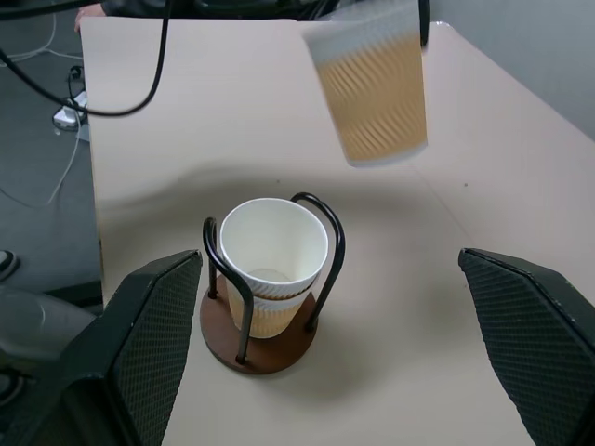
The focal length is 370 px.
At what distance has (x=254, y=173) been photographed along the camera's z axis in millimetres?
449

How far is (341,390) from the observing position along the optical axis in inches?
11.97

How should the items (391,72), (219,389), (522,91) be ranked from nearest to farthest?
(391,72) < (219,389) < (522,91)

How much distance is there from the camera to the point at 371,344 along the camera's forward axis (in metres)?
0.33

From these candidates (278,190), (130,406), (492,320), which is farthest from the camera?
(278,190)

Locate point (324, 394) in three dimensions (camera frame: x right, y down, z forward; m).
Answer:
(0.026, 0.141, 0.300)

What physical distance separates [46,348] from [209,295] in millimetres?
261

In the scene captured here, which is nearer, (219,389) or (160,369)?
(160,369)

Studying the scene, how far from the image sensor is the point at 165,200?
40.4 centimetres

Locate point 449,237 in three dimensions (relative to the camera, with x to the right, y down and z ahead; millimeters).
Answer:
(187, 17, 436)

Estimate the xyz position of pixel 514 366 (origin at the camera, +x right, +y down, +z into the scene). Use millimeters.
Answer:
(49, 31, 80)

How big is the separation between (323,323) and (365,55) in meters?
0.23

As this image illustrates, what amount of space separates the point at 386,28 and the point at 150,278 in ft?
0.66

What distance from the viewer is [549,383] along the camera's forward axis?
6.9 cm

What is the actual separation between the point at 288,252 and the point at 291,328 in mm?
79

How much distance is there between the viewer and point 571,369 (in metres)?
0.06

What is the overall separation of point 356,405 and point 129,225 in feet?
0.90

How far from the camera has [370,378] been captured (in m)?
0.31

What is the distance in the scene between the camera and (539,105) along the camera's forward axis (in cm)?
72.0

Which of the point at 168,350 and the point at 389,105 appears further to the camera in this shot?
the point at 389,105

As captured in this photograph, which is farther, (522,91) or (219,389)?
(522,91)

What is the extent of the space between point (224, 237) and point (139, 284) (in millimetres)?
170

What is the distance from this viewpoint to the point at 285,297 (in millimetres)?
243
